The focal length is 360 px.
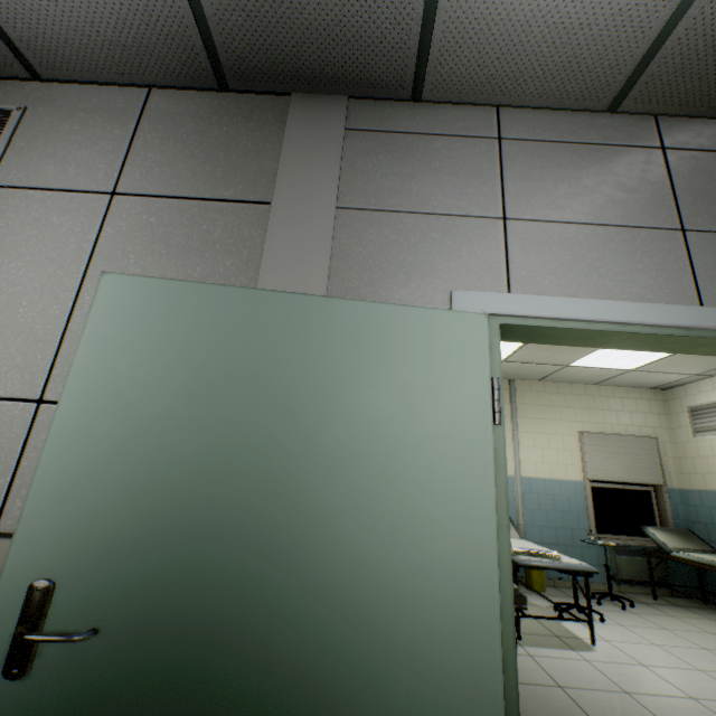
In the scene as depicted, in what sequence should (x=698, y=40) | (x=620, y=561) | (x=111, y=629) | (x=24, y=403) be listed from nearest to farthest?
(x=111, y=629) < (x=24, y=403) < (x=698, y=40) < (x=620, y=561)

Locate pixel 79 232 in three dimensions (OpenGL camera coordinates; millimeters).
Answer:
(-1269, 575, -1635)

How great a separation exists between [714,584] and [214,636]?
7.69 m

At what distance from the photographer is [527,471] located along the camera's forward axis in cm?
609

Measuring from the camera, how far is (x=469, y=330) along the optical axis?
136cm

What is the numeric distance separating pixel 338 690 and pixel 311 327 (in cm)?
109

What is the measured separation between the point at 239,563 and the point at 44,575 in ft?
1.75

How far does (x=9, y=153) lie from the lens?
1775 millimetres

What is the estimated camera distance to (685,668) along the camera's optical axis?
10.5 feet

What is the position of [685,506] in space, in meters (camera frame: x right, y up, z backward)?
(5.42, -2.46, -5.93)

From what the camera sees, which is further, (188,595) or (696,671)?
(696,671)

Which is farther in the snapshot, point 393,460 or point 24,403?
point 24,403

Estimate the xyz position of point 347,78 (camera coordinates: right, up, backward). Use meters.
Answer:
(-0.05, 1.39, -1.78)

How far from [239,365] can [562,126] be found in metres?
1.98

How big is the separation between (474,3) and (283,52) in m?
0.86

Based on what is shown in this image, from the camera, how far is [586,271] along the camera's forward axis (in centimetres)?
157

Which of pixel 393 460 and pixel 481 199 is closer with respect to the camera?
pixel 393 460

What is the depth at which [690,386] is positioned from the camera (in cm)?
599

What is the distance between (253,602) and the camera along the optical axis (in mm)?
1032

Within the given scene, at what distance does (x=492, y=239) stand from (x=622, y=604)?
18.4ft

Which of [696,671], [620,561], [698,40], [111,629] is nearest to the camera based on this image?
[111,629]

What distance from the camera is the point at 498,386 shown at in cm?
137

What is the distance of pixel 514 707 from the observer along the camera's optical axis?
1.09 m
